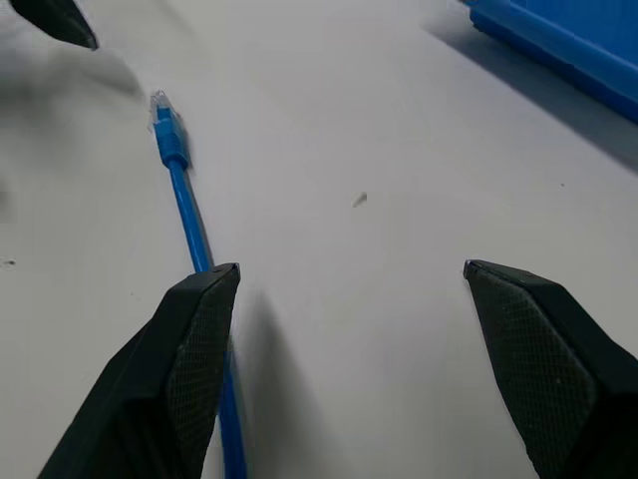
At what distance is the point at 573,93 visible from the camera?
17.0cm

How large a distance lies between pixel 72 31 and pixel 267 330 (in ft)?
0.515

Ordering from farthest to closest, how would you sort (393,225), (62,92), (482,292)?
1. (62,92)
2. (393,225)
3. (482,292)

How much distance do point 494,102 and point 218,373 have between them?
159mm

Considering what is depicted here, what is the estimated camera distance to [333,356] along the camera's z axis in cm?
10.8

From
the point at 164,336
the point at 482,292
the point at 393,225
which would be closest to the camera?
the point at 164,336

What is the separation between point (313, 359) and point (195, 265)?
0.047 meters

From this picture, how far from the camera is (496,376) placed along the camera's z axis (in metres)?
0.086

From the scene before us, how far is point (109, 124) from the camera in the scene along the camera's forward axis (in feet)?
0.584

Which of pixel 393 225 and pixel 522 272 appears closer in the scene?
pixel 522 272

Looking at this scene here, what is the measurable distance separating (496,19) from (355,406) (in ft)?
0.574

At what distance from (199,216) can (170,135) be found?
1.50 inches

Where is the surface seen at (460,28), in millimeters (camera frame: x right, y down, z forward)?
(77, -110, 204)

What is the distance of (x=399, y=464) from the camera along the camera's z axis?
0.091m

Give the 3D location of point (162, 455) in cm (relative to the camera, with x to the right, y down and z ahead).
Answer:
(-2.4, 3.4, 6.1)

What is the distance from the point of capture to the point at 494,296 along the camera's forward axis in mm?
88

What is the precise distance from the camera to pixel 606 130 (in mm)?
156

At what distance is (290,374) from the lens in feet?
0.348

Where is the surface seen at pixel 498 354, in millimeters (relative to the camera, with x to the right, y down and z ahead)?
(41, 26, 87)

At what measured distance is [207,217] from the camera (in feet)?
0.459

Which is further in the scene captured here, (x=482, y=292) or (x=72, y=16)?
(x=72, y=16)

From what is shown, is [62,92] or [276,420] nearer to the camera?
[276,420]

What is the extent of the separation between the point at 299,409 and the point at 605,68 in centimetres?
16.1
